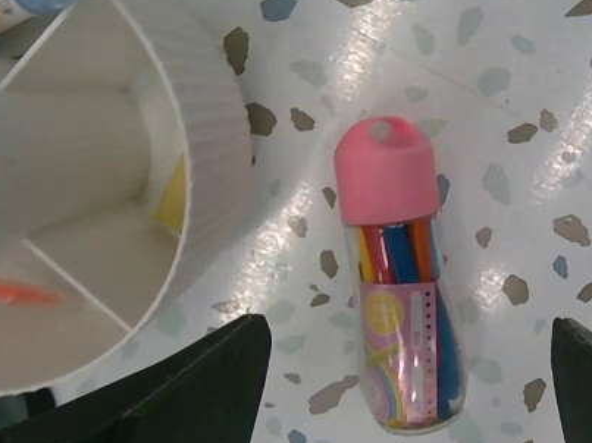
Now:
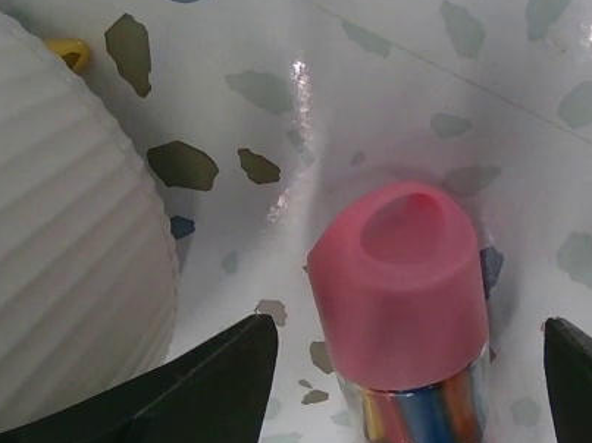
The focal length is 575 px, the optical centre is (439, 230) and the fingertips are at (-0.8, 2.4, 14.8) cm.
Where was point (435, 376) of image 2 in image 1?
[407, 215]
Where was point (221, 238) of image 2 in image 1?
[270, 169]
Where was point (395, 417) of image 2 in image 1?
[381, 251]
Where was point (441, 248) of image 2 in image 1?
[414, 140]
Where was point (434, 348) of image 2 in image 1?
[406, 196]
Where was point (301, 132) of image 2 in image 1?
[330, 97]
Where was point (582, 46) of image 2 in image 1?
[488, 48]
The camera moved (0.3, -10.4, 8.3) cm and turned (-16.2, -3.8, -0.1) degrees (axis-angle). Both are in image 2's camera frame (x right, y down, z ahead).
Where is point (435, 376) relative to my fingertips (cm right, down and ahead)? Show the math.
Same point in image 1: (407, 215)
Lens distortion: small
Corrected for the turn = (407, 215) rotated by (16.2, 3.8, 0.1) degrees = (445, 47)
Parallax in y = 47 − 376 = -329 px
Pixels from centre = 47 − 230 = -183 px
Depth = (focal length × move down − pixels from centre × move ahead) ÷ parallax = (575 × (-10.4) − (-183) × 8.3) ÷ (-329) = (-5980 − (-1518.9)) ÷ (-329) = -4461.1 ÷ (-329) = 13.6 cm
Right of the camera = (x − centre x) × depth ÷ focal length = (435 − 439) × 13.6 ÷ 575 = -0.1 cm
Down from the camera = (y − centre y) × depth ÷ focal length = (376 − 230) × 13.6 ÷ 575 = 3.5 cm
Offset = (right, down, depth) − fingertips = (-0.1, 3.5, 13.6) − (-0.8, 2.4, 14.8) = (0.7, 1.1, -1.2) cm
Is that point where the fingertips would close? yes
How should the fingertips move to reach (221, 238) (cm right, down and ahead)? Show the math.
Same point in image 1: (270, 169)
Lens distortion: small
Corrected for the turn = (270, 169) rotated by (16.2, 3.8, 0.1) degrees = (300, -3)
Parallax in y = -3 − 238 = -241 px
Pixels from centre = -3 − 230 = -233 px
Depth = (focal length × move down − pixels from centre × move ahead) ÷ parallax = (575 × (-10.4) − (-233) × 8.3) ÷ (-241) = (-5980 − (-1933.9)) ÷ (-241) = -4046.1 ÷ (-241) = 16.8 cm
Right of the camera = (x − centre x) × depth ÷ focal length = (221 − 439) × 16.8 ÷ 575 = -6.4 cm
Down from the camera = (y − centre y) × depth ÷ focal length = (238 − 230) × 16.8 ÷ 575 = 0.2 cm
Offset = (right, down, depth) − fingertips = (-6.4, 0.2, 16.8) − (-0.8, 2.4, 14.8) = (-5.6, -2.2, 2.0) cm
Is that point where the fingertips would close? no
